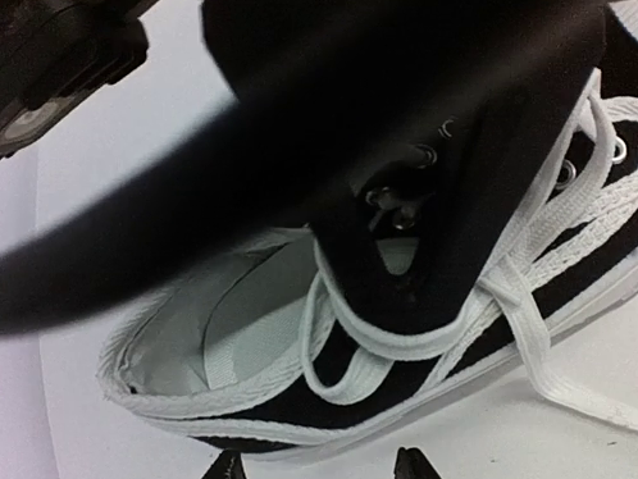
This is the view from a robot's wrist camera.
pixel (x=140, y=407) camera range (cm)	11.1
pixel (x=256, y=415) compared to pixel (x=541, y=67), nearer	pixel (x=541, y=67)
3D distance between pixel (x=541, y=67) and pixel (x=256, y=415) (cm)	10.4
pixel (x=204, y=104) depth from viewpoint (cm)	26.6
